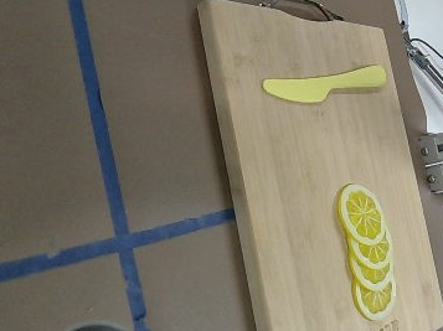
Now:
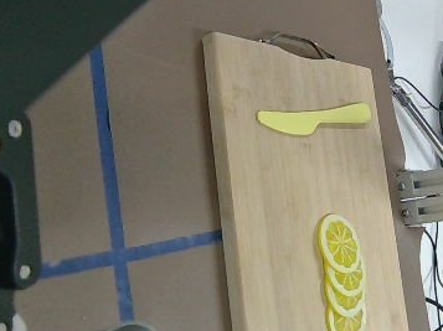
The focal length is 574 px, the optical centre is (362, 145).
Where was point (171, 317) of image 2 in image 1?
[186, 303]
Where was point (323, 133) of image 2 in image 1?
[336, 99]
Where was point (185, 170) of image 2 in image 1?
[189, 147]
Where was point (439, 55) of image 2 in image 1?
out of view
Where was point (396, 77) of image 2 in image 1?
[412, 39]
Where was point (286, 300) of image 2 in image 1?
[308, 277]
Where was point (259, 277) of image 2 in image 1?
[278, 255]
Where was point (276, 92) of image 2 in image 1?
[281, 58]
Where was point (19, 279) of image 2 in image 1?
out of view
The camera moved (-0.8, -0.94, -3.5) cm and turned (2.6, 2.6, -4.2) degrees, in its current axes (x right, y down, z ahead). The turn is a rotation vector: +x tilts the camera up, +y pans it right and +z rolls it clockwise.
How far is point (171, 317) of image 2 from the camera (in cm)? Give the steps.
Match in image 1: (186, 303)
Lens distortion: small
Corrected for the turn = (186, 303) rotated by (-2.6, -2.6, 4.2) degrees = (142, 319)
Disparity in x = 142 - 171 = -29 px
Pixels from centre = 142 - 362 = -220 px
Depth = (focal length * move right - pixels from centre * move ahead) / disparity = (574 * (-0.8) - (-220) * (-3.5)) / (-29) = (-459.2 - 770) / (-29) = -1229.2 / (-29) = 42.4 cm
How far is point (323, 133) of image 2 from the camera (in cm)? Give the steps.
Match in image 1: (336, 99)
Lens distortion: small
Corrected for the turn = (336, 99) rotated by (-2.6, -2.6, 4.2) degrees = (312, 122)
Disparity in x = 312 - 323 = -11 px
Pixels from centre = 312 - 362 = -50 px
Depth = (focal length * move right - pixels from centre * move ahead) / disparity = (574 * (-0.8) - (-50) * (-3.5)) / (-11) = (-459.2 - 175) / (-11) = -634.2 / (-11) = 57.7 cm
